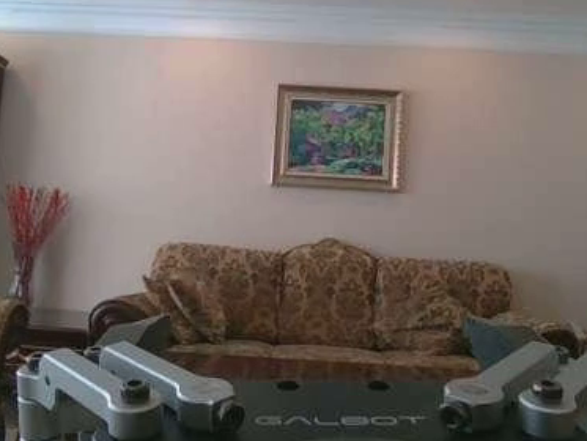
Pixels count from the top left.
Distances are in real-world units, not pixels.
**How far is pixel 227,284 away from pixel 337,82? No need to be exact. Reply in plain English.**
Estimated: 1.4 m.

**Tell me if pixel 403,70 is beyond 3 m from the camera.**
yes

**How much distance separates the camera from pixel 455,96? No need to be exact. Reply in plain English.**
3.7 m, roughly.

